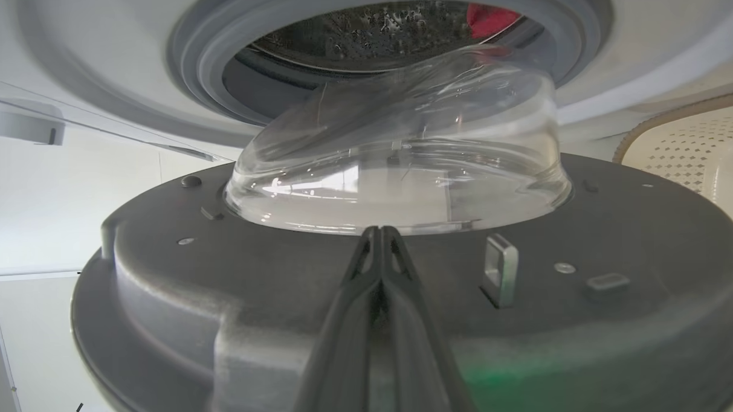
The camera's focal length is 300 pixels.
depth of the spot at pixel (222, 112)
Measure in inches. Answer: I'd say 11.2 in.
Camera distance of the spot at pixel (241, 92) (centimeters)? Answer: It's 27.2 cm away.
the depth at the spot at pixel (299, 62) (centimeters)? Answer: That's 33.0 cm.
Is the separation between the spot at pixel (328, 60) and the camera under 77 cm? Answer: yes
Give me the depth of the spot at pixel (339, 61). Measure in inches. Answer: Looks like 14.0 in.
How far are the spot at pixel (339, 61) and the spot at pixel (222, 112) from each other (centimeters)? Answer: I'd say 14.9 cm.
